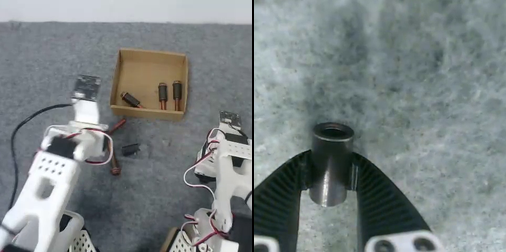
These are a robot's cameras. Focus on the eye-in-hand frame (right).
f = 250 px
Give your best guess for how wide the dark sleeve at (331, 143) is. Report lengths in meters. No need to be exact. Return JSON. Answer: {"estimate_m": 0.02}
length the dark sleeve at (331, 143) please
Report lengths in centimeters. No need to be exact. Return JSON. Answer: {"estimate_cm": 4}
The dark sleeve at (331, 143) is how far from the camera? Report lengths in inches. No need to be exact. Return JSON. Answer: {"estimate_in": 4}
